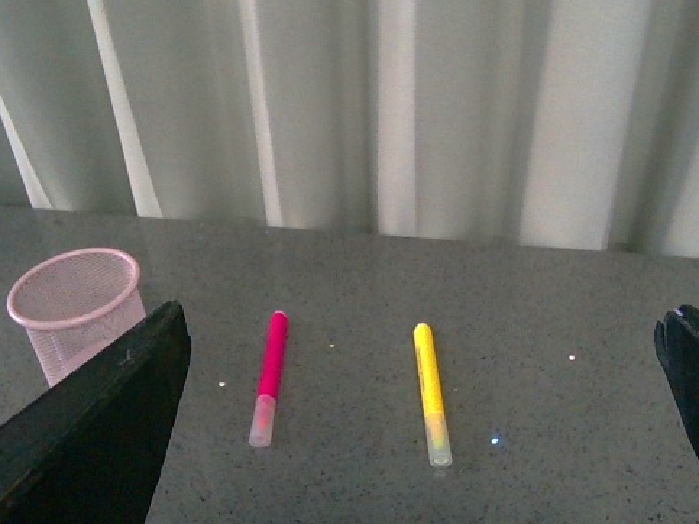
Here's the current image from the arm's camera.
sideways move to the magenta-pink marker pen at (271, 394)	Left 8 cm.
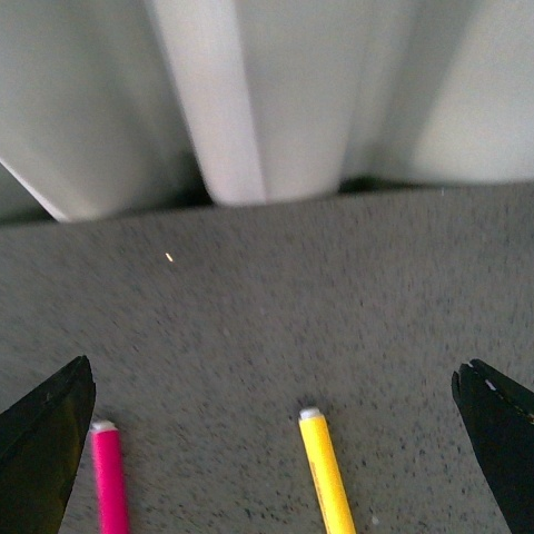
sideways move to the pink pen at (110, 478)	Left 8 cm.
